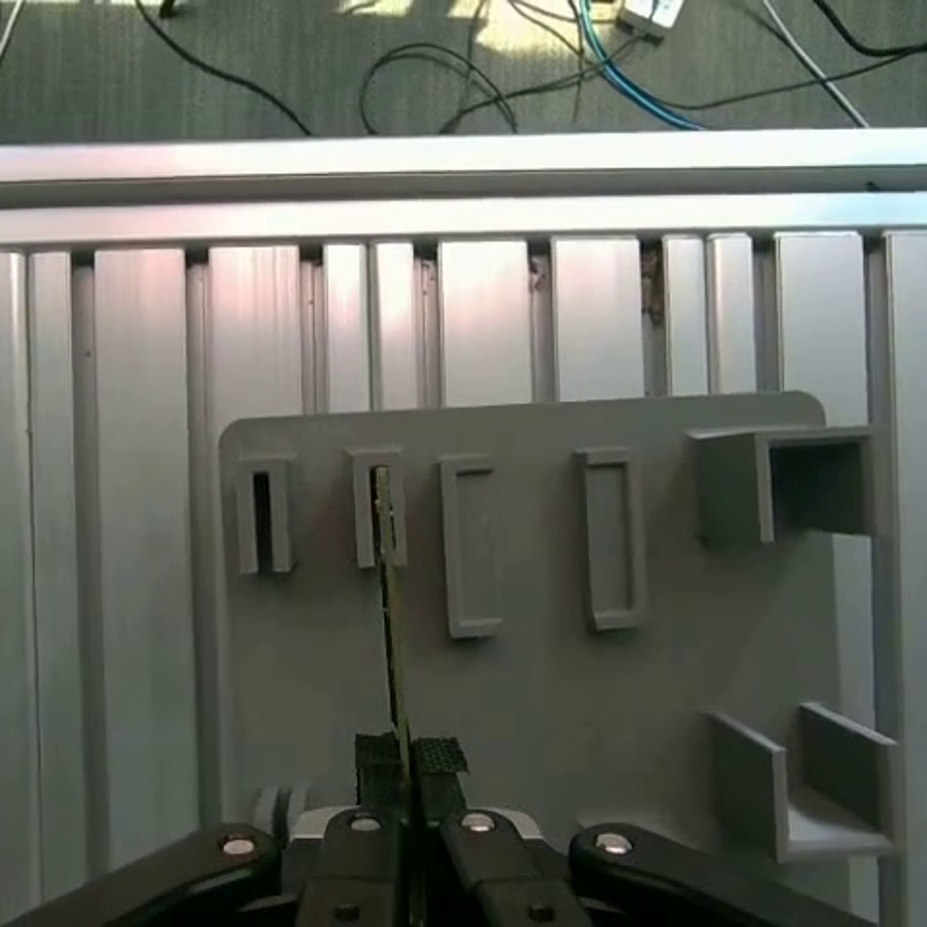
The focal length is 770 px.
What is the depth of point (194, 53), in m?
1.095
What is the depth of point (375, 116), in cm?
110.0
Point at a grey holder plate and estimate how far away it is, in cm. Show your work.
Location: (622, 667)
Endpoints: (231, 646), (835, 625)
Size in pixels = √((835 - 231)² + (646 - 625)²) = 604 px
Real size ≈ 20.6 cm
Distance = focal length · real size / size in pixels = 770 · 20.6 / 604 = 26.3 cm
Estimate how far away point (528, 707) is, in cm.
25.7
